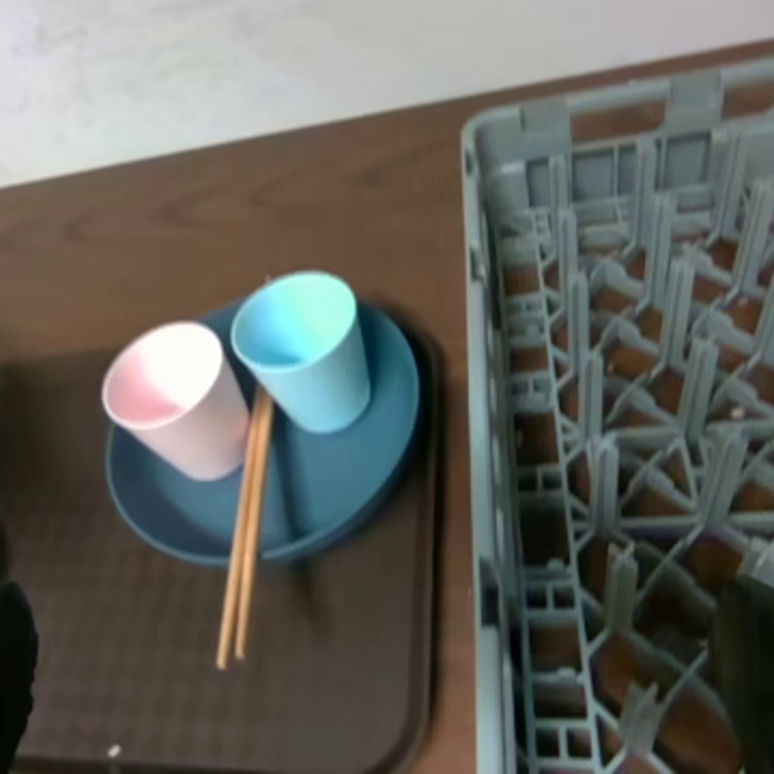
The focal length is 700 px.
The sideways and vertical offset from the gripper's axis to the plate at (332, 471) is 0.7 inches left and 6.4 inches down.
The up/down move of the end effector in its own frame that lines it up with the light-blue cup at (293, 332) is 3.4 inches down.
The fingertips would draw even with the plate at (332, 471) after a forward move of 12.1 inches.
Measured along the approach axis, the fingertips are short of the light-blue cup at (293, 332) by 13.9 inches.
